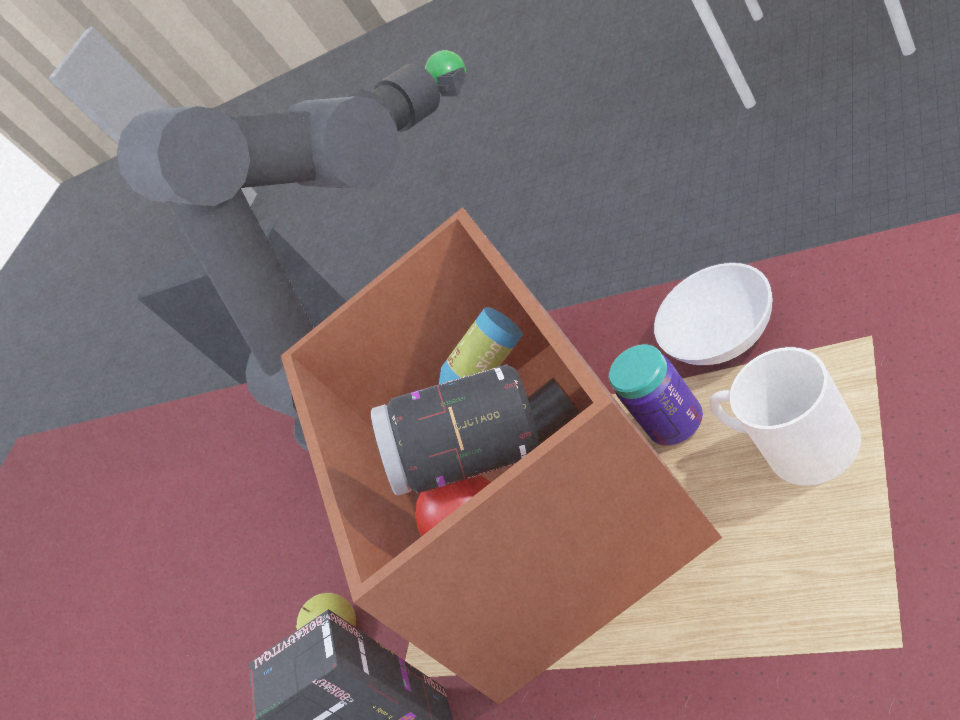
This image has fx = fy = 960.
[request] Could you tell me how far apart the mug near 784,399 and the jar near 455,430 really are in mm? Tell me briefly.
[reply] Roughly 317 mm.
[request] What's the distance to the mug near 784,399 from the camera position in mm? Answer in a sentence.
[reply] The camera is 889 mm from the mug near 784,399.
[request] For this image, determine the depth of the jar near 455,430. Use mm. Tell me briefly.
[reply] 801 mm, roughly.
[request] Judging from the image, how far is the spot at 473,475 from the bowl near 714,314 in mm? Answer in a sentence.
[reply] It comes to 366 mm.
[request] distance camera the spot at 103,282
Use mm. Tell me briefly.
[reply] Around 4250 mm.
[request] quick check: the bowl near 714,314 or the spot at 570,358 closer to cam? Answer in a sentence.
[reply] The nearer one is the spot at 570,358.
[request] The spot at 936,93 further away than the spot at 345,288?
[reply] Nope.
